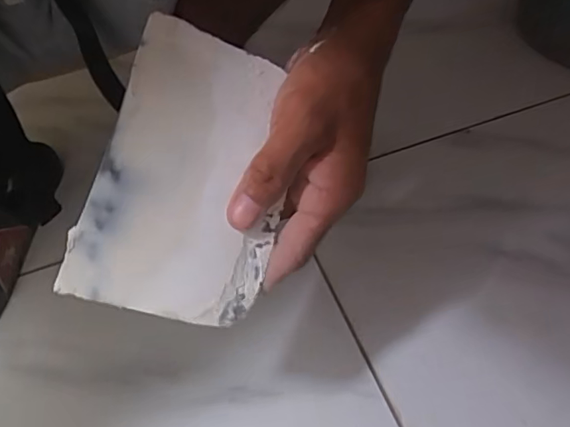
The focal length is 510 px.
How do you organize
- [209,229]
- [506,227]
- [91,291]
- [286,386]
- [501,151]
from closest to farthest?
1. [91,291]
2. [209,229]
3. [286,386]
4. [506,227]
5. [501,151]

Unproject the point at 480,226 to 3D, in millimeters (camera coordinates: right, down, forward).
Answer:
(184, 12, 478)

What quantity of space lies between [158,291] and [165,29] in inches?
5.15

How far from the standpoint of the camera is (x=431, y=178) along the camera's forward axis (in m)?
0.545

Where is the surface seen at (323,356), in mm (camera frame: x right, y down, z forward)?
(30, 113, 397)

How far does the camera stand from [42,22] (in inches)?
16.21

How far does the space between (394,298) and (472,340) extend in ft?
0.423

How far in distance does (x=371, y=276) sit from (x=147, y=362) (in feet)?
0.847

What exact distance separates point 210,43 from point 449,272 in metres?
0.323

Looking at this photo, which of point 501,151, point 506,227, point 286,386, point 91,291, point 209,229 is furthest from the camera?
point 501,151

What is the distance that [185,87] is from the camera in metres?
0.261

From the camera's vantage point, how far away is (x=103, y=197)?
0.239 meters

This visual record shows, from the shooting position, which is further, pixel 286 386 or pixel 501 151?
pixel 501 151

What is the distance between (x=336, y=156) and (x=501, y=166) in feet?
0.988

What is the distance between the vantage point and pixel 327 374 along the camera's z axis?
1.273ft

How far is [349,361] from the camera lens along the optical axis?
39.4 cm

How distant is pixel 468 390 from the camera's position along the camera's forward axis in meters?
0.374

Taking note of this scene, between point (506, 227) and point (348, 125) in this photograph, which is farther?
point (506, 227)

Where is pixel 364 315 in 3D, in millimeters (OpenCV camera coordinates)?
(86, 111, 549)

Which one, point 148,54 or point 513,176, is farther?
point 513,176

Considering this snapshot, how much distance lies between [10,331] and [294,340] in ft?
0.827

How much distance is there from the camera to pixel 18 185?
1.629ft

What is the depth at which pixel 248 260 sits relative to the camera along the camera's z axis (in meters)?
0.264
